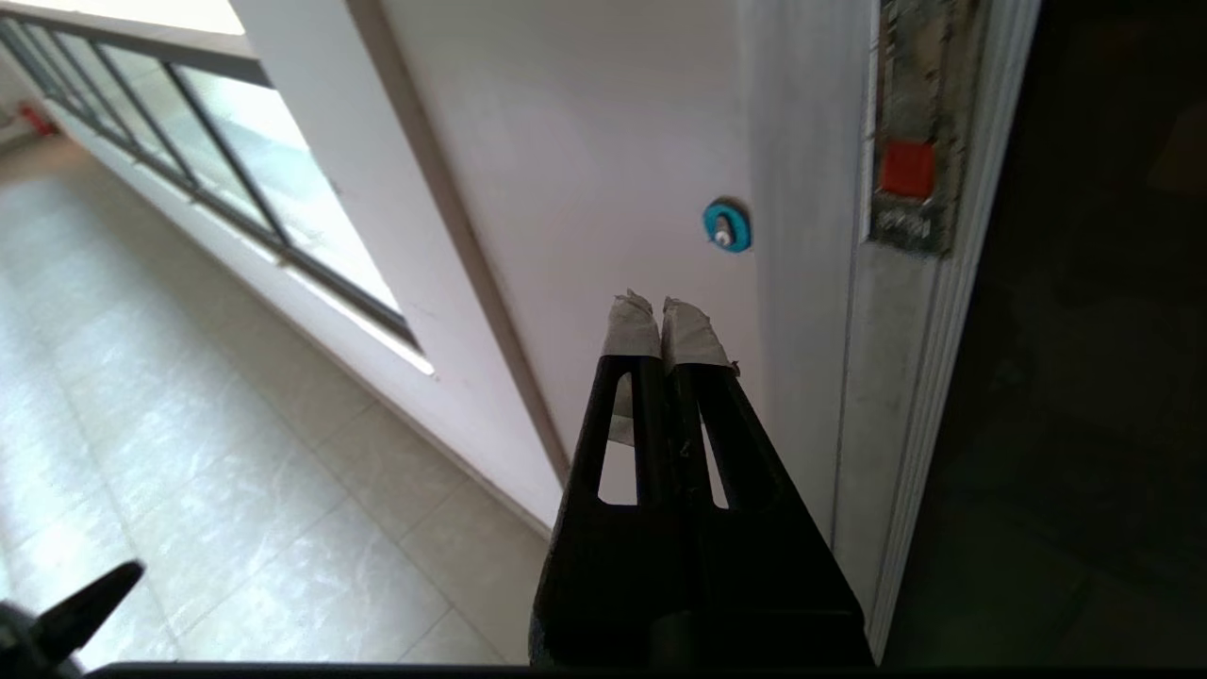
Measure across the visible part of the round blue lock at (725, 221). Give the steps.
Actual span: about 4.9 cm
Endpoints: (723, 197), (729, 251)
Span in the image = sqrt((729 - 723)^2 + (251 - 197)^2) = 54 px
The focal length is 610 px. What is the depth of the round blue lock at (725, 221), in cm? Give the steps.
Distance = focal length * actual span / span in the image = 610 * 4.9 / 54 = 55.4 cm
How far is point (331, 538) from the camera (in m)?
1.878
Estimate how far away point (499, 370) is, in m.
1.056
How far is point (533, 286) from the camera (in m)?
0.848
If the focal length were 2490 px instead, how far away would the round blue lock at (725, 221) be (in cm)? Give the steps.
Distance = focal length * actual span / span in the image = 2490 * 4.9 / 54 = 225.9 cm
